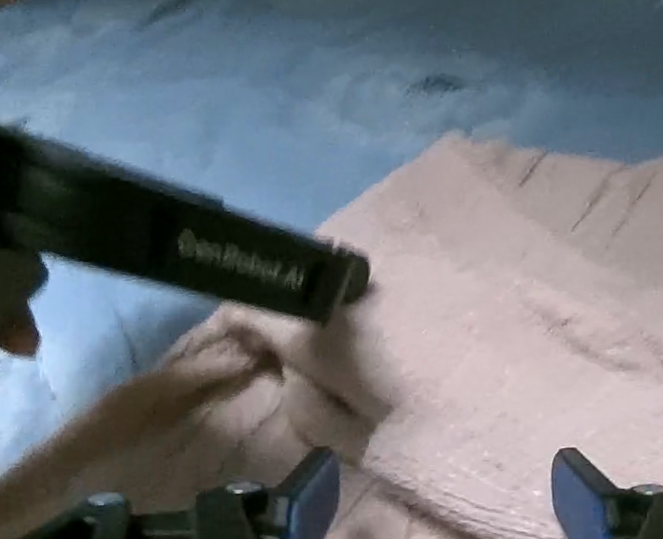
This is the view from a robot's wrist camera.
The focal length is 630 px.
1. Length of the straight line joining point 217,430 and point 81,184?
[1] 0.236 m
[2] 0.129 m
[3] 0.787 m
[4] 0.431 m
2
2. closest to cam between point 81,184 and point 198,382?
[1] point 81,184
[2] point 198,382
1
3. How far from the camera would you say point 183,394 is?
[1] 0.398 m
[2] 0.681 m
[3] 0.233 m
3
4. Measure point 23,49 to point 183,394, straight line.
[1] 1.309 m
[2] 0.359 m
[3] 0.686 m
3
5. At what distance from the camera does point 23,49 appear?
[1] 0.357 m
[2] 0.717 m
2
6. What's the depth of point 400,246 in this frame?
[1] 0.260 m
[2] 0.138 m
1
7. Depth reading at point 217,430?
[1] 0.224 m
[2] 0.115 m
1
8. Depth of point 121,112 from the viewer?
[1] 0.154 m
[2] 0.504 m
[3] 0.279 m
2
